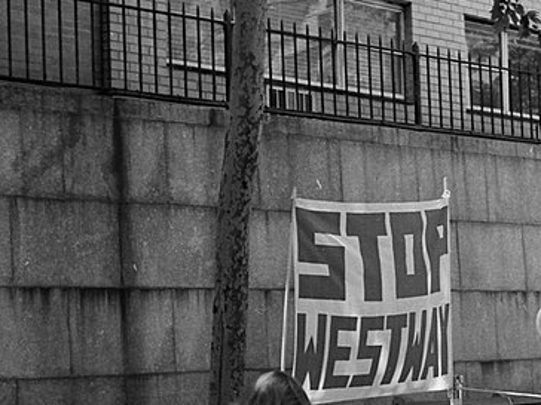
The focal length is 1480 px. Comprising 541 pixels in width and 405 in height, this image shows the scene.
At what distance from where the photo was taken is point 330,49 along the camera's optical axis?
16.1 metres

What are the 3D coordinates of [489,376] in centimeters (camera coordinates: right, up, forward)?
(234, -186, 1564)

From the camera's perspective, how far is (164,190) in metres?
13.3

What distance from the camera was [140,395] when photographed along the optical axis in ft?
42.5

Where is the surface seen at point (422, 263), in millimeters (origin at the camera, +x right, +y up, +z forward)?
(965, -385, 9320)

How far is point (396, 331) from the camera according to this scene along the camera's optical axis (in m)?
9.14

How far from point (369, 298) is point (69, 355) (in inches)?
169

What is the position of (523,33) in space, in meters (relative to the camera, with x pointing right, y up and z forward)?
(2.13, 1.43, 12.38)

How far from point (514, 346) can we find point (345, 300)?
294 inches

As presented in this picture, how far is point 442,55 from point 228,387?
8065mm

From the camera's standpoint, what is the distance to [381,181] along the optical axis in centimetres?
1503

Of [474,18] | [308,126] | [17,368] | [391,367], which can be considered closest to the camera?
[391,367]

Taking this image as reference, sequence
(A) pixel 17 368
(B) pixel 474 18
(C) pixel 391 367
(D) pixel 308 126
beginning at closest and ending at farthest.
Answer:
(C) pixel 391 367 → (A) pixel 17 368 → (D) pixel 308 126 → (B) pixel 474 18

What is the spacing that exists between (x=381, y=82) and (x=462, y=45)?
9.58 ft

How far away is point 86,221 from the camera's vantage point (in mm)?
12777

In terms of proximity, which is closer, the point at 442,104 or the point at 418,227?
the point at 418,227

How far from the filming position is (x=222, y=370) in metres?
10.6

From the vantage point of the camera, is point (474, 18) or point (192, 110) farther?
point (474, 18)

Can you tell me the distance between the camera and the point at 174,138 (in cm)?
1343

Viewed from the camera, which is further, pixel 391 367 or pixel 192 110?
pixel 192 110

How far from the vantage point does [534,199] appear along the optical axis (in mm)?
16411

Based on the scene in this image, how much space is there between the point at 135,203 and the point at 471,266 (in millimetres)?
4164

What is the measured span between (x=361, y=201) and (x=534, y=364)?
3.00 metres
